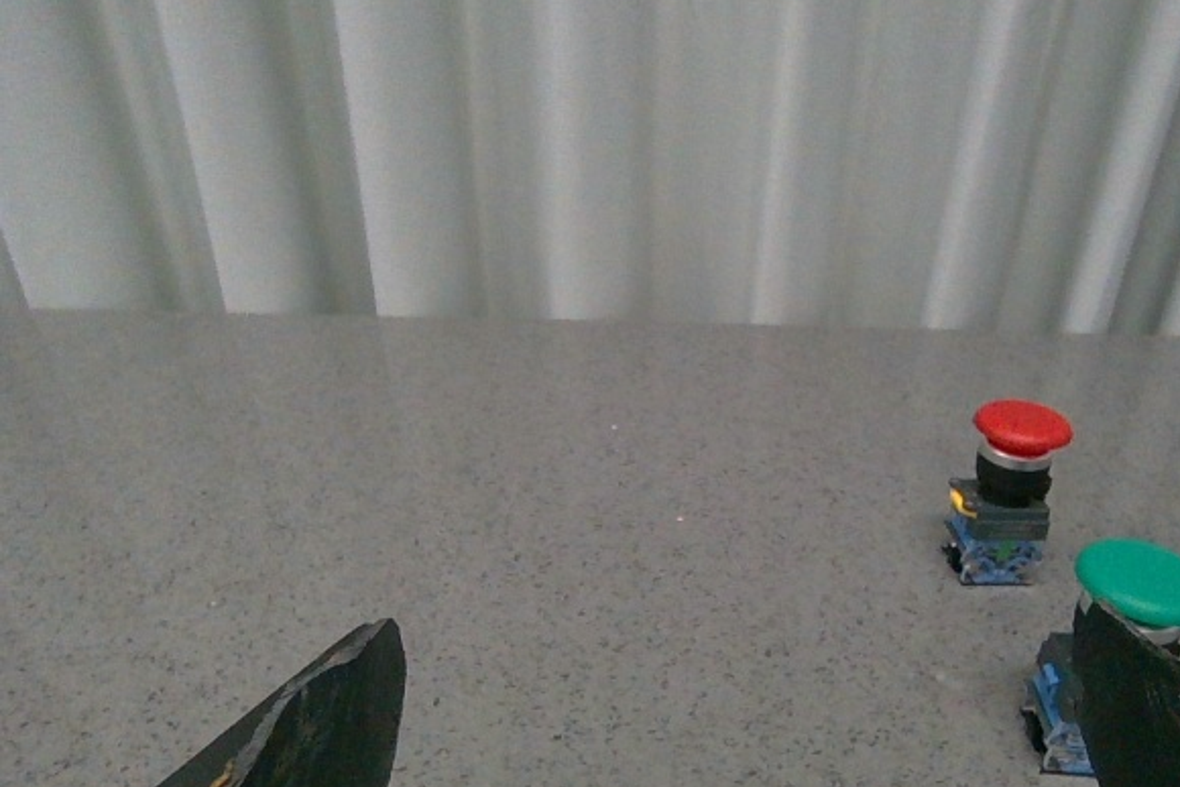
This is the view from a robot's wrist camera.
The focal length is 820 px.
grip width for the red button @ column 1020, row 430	0.04 metres.
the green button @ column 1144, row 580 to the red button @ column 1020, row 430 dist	0.09 metres.
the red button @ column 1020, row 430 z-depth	0.33 metres.
